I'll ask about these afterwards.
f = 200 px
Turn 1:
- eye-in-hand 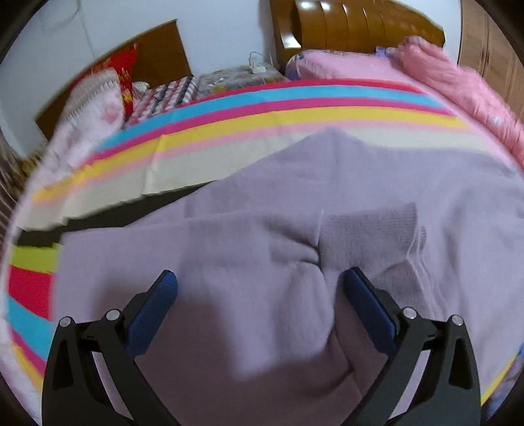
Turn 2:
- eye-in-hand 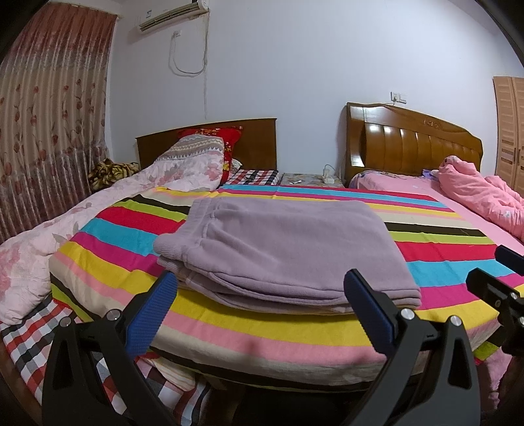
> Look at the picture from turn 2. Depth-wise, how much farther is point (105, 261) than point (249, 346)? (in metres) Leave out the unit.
0.135
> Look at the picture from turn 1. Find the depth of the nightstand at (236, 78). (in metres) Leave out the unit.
0.975
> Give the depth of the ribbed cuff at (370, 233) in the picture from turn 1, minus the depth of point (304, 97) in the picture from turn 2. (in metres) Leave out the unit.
-1.393
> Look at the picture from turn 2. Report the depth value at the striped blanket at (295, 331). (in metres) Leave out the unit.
0.171
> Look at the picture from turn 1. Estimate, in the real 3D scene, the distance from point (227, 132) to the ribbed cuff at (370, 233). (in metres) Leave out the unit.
0.231
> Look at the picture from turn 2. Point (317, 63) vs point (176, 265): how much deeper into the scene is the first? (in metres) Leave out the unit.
1.137
